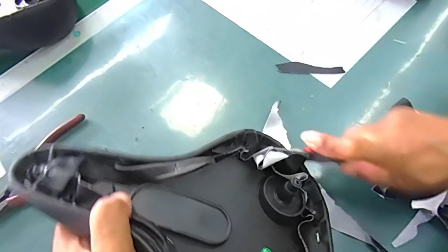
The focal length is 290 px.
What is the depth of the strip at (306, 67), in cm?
37.3
